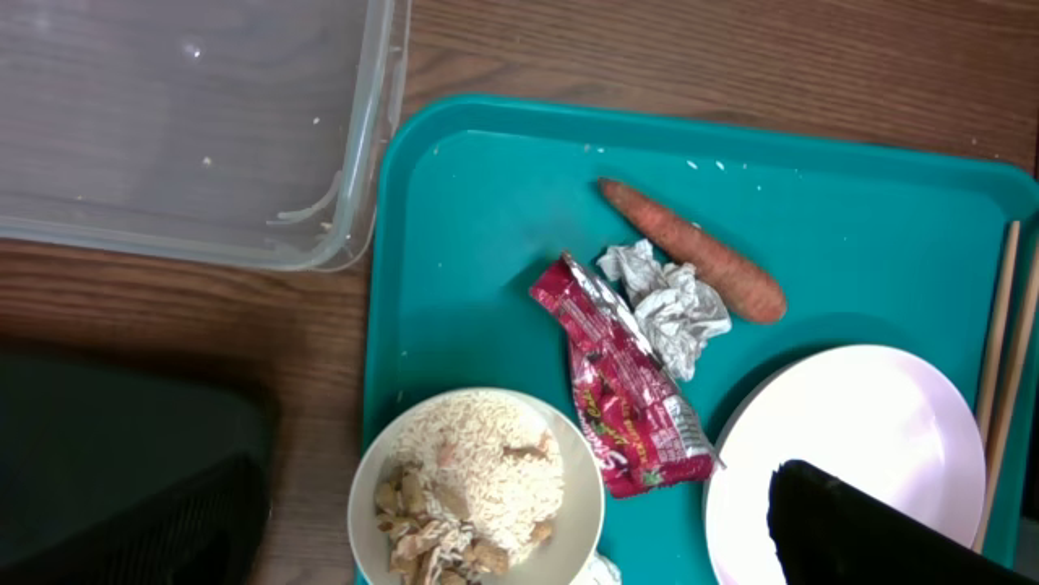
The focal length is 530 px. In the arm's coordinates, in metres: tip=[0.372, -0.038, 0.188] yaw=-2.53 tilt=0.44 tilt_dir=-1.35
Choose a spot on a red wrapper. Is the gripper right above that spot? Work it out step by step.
Red wrapper: at (640, 421)
Going straight down, the gripper lands at: (456, 338)
Error right in the picture ≈ 0.094 m
Error up in the picture ≈ -0.040 m
Picture right, in the arm's axes = (cos(yaw), sin(yaw)) = (cos(-2.53), sin(-2.53)) = (-0.819, -0.574)
Picture up, in the arm's axes = (-sin(yaw), cos(yaw)) = (0.574, -0.819)
Move = error right × picture right + error up × picture up = 0.094 × (-0.819, -0.574) + (-0.040) × (0.574, -0.819) = (-0.100, -0.021) m
Target = tip + move = (0.372, -0.038) + (-0.100, -0.021) = (0.272, -0.059) m
Distance to move = √((-0.100)² + (-0.021)²) = 0.102 m
Lined up (within 0.02 m)? 0.102 ≥ 0.02, so no
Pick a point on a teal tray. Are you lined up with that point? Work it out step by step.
Teal tray: at (870, 221)
Going straight down, the gripper lands at: (456, 338)
Error right in the picture ≈ 0.255 m
Error up in the picture ≈ 0.071 m
Picture right, in the arm's axes = (cos(yaw), sin(yaw)) = (cos(-2.53), sin(-2.53)) = (-0.819, -0.574)
Picture up, in the arm's axes = (-sin(yaw), cos(yaw)) = (0.574, -0.819)
Move = error right × picture right + error up × picture up = 0.255 × (-0.819, -0.574) + 0.071 × (0.574, -0.819) = (-0.168, -0.205) m
Target = tip + move = (0.372, -0.038) + (-0.168, -0.205) = (0.204, -0.243) m
Distance to move = √((-0.168)² + (-0.205)²) = 0.265 m
Lined up (within 0.02 m)? 0.265 ≥ 0.02, so no
